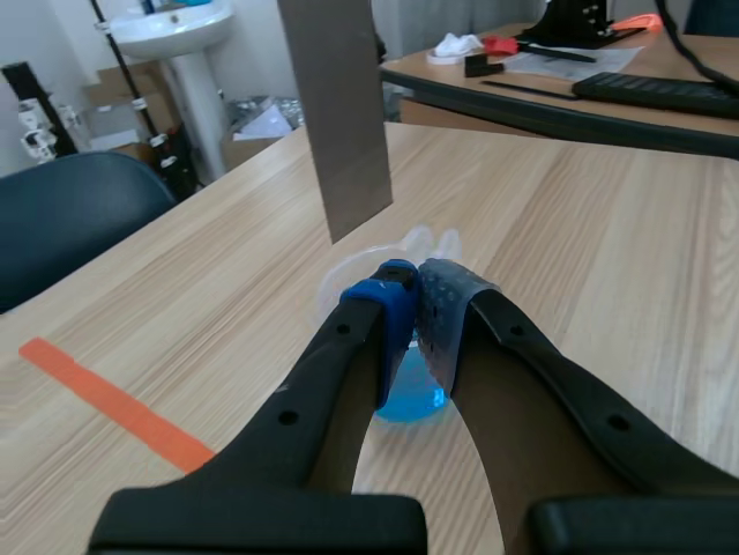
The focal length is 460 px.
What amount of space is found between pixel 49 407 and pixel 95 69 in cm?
240.1

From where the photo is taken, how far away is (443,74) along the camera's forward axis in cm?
80.2

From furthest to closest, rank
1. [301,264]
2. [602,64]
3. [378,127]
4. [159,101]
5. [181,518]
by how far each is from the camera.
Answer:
1. [159,101]
2. [602,64]
3. [301,264]
4. [378,127]
5. [181,518]

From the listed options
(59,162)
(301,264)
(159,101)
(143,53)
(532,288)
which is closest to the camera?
(532,288)

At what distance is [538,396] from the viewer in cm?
6.8

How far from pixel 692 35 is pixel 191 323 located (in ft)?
3.338

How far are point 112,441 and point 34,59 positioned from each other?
7.583 ft

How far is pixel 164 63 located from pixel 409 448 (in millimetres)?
2595

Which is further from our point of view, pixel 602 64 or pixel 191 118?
pixel 191 118

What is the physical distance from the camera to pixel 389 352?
9.6cm

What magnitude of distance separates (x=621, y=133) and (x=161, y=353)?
22.65 inches

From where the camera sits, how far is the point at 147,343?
1.275ft

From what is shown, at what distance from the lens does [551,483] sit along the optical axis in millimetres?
66

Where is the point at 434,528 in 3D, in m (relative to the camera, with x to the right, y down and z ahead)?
(0.034, 0.133, 0.247)

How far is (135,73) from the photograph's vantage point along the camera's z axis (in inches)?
86.16

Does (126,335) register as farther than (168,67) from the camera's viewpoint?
No

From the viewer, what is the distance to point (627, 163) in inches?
20.45

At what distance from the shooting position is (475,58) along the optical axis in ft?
2.638

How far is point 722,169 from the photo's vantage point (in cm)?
48.5

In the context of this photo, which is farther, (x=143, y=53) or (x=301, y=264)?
(x=143, y=53)

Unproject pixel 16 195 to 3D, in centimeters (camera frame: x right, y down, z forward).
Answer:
(-42.2, -10.6, 53.2)

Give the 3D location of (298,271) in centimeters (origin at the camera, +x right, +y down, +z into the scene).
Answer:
(-7.2, -1.4, 44.0)

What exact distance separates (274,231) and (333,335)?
0.438m
